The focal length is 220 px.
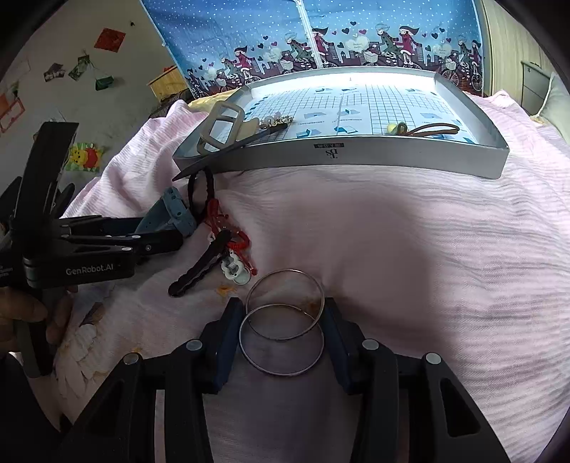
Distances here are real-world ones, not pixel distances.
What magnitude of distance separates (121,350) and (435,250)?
0.619 feet

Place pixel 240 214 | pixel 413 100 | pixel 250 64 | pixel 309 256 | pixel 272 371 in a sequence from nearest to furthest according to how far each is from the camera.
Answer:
pixel 272 371 → pixel 309 256 → pixel 240 214 → pixel 413 100 → pixel 250 64

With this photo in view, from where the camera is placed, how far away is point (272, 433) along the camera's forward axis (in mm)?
71

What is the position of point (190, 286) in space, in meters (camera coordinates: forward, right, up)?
(0.121, -0.054, -0.022)

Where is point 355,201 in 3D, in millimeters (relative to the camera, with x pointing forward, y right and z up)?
(137, 49, 31)

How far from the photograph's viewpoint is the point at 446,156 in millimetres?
122

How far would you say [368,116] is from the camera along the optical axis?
0.20 m

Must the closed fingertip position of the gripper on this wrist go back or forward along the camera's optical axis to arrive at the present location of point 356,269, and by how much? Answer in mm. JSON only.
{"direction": "back", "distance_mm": 18}

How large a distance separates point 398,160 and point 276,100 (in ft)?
0.79

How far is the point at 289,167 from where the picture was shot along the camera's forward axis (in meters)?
0.18

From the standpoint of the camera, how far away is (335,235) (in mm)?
128

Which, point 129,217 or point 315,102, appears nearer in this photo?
point 129,217

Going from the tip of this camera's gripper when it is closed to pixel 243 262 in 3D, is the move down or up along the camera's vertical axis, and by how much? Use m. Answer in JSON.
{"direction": "up", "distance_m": 0.028}

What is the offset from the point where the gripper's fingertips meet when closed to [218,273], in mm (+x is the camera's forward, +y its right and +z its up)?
(4, -41, 21)

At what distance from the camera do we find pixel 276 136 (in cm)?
22.3

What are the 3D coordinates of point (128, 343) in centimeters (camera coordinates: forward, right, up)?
(9.4, -8.8, -5.5)

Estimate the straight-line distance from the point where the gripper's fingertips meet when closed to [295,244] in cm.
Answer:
4.0

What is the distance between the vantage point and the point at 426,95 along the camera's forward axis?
0.675ft

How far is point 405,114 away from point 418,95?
0.08 meters

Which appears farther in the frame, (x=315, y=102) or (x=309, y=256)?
(x=315, y=102)

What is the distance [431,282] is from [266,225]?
0.11 metres

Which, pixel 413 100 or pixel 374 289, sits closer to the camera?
pixel 374 289

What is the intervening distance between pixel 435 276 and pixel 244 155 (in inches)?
6.93

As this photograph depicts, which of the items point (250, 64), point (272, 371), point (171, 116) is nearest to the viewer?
point (272, 371)

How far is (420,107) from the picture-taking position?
0.19 m

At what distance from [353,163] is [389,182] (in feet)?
0.12

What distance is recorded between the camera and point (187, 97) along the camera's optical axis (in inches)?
40.07
